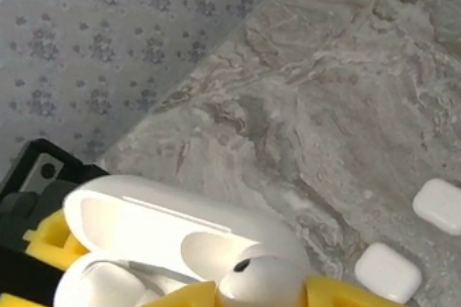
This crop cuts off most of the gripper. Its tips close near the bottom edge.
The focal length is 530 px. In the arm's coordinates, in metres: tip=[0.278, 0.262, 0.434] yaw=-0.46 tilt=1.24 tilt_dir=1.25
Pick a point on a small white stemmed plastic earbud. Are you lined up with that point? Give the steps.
Small white stemmed plastic earbud: pixel (261, 294)
Where the gripper would land if lowered vertically: (262, 305)
Error right in the image ~ 0.004 m
Error up in the image ~ -0.003 m
Image right, in the arm's axes = (cos(yaw), sin(yaw)) = (cos(-0.46), sin(-0.46)) = (0.896, -0.444)
Image up, in the arm's axes = (-sin(yaw), cos(yaw)) = (0.444, 0.896)
Move = error right * image right + error up * image up = 0.004 * (0.896, -0.444) + (-0.003) * (0.444, 0.896) = (0.002, -0.004) m
Target = tip + move = (0.278, 0.262) + (0.002, -0.004) = (0.280, 0.258) m
Length of the move = sqrt(0.002**2 + (-0.004)**2) = 0.004 m
Lined up (within 0.02 m)? 0.004 < 0.02, so yes
